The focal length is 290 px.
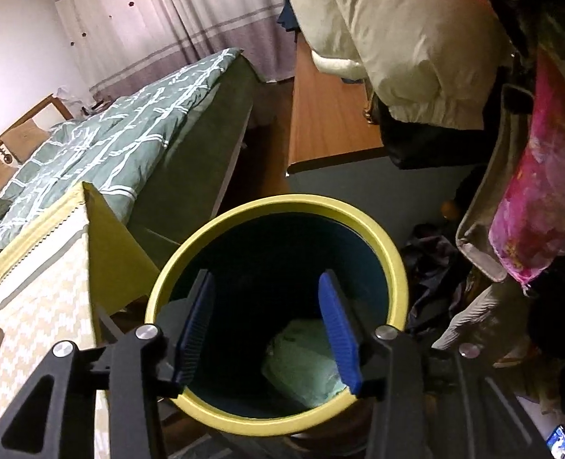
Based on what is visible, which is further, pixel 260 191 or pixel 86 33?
pixel 86 33

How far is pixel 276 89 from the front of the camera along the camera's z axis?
250.4cm

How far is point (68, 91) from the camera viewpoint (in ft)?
7.59

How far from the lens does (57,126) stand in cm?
205.1

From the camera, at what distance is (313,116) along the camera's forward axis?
689 mm

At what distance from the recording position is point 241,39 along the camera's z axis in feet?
7.59

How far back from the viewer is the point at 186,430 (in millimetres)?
733

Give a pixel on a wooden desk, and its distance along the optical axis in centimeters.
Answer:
(325, 120), 65.9 centimeters

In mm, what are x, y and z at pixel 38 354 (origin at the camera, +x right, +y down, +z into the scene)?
(-237, 132, 188)

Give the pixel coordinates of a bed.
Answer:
[127, 124]

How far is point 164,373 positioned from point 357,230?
225 mm

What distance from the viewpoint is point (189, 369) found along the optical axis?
0.07 meters

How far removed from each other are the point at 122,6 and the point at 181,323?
11.300ft

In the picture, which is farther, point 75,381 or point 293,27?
point 293,27

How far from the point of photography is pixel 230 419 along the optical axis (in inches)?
6.53

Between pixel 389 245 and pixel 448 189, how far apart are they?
16.80 inches

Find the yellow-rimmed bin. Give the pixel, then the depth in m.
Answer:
(278,313), 0.373 m

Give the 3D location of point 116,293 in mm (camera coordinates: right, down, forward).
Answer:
(-371, 151, 561)

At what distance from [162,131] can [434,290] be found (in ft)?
3.25

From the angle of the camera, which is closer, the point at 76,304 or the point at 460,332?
the point at 76,304

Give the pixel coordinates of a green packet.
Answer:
(305, 361)
